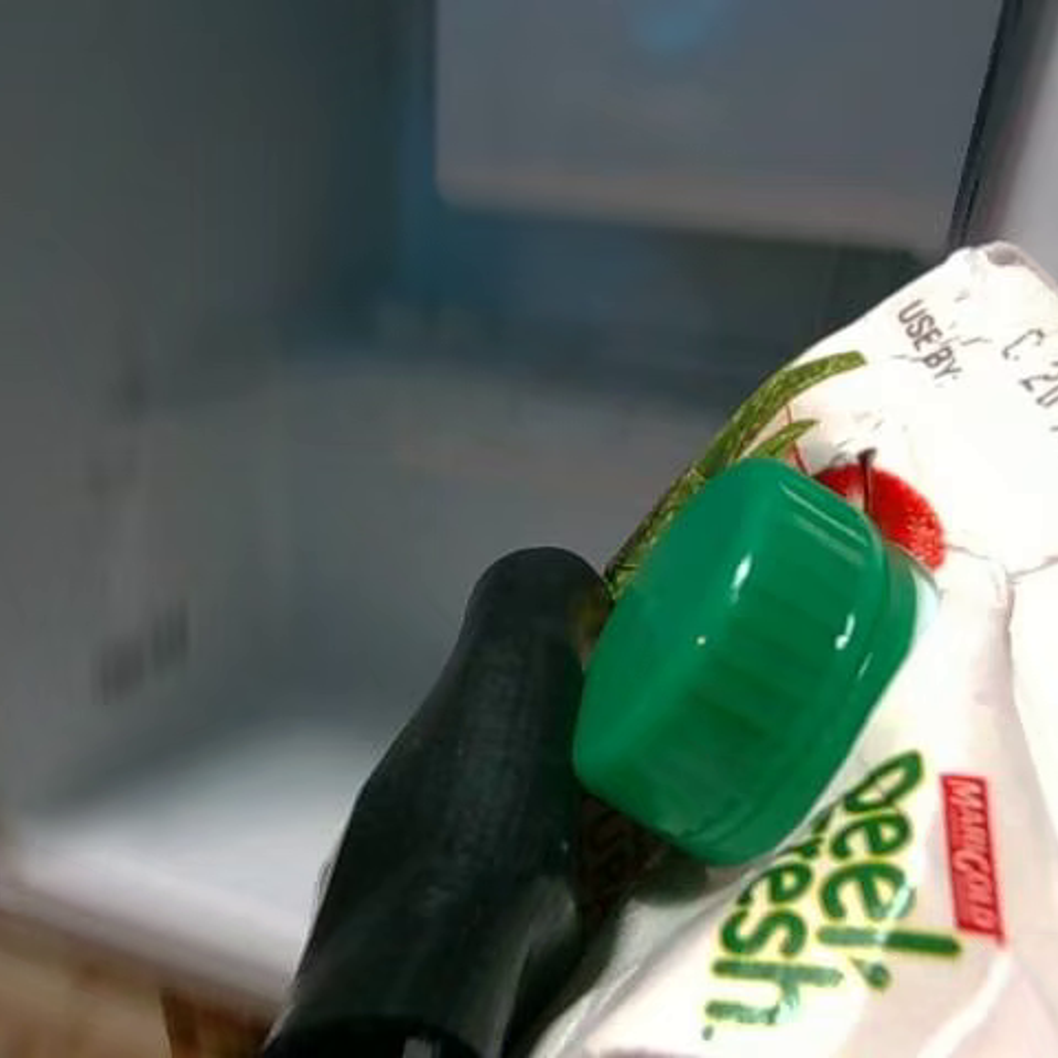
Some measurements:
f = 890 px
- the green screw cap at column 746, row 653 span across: 2.2 centimetres.
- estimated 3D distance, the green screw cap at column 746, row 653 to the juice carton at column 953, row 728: 1.5 centimetres.
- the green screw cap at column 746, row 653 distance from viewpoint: 6.0 centimetres.
